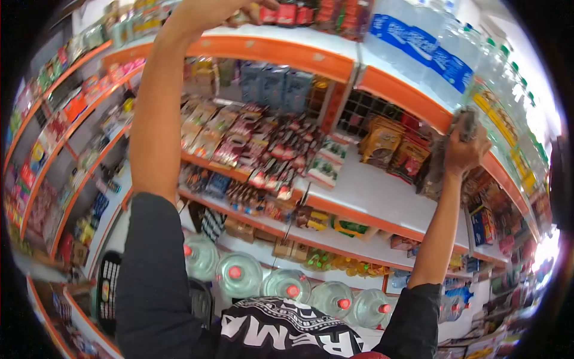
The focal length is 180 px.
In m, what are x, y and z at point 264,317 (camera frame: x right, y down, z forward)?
(-0.030, 0.199, 0.214)

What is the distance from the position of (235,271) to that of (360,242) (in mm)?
658

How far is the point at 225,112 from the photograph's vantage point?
0.651 meters

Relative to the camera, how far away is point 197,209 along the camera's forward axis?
1.105m

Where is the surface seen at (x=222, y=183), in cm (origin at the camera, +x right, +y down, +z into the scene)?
(-30.8, 0.5, 86.2)

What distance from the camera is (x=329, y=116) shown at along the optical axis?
651 millimetres

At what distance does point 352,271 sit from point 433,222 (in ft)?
3.241

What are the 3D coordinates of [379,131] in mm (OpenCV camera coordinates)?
(339, -181, 575)

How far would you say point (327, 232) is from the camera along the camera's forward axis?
90.0 centimetres

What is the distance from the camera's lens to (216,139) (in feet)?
1.896

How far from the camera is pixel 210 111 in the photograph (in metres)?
0.621

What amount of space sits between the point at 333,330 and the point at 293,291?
615mm

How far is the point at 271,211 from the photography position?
0.862 meters

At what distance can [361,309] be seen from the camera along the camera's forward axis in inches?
32.84

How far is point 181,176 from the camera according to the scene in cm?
84.9

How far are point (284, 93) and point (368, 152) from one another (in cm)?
40.1
